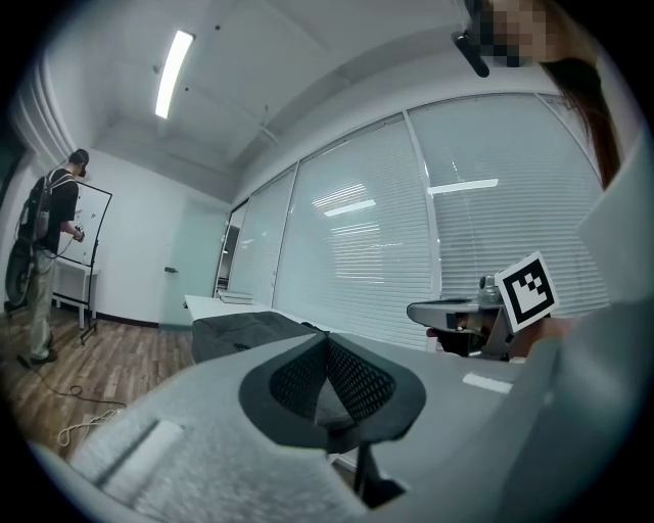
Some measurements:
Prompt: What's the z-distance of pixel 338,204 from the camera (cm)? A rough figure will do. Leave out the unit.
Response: 104

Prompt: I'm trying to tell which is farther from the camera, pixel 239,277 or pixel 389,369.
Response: pixel 239,277

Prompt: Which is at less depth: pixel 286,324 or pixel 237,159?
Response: pixel 286,324

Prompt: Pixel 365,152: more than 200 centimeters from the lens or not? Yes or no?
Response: No

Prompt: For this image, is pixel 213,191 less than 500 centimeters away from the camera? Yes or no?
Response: Yes

